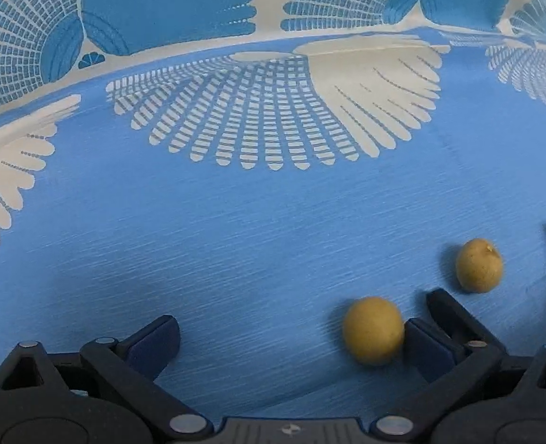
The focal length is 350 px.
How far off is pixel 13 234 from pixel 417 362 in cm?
22.7

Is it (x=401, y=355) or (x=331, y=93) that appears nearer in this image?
(x=401, y=355)

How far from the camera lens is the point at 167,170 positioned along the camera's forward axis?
0.196m

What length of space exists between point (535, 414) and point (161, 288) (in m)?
0.155

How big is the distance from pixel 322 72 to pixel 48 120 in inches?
8.12

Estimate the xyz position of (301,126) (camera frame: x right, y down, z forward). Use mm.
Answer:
(17, -59, 213)

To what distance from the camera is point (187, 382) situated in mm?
139

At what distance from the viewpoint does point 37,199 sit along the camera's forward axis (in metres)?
0.185

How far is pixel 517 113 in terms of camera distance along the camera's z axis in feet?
0.760

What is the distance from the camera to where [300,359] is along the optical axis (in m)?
0.144

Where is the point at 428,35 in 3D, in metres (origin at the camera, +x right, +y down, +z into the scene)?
(0.145, -0.179, 0.277)

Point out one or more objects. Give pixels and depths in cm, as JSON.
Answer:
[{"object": "blue bedsheet", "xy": [256, 252], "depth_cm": 17.1}]

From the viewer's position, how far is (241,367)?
0.142m

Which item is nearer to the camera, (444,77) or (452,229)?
(452,229)

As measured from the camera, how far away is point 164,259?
6.63 inches

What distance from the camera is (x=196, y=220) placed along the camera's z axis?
0.589ft

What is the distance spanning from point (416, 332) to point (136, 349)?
0.101m

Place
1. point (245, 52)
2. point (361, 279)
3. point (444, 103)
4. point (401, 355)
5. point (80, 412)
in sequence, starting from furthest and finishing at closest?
point (245, 52), point (444, 103), point (361, 279), point (401, 355), point (80, 412)
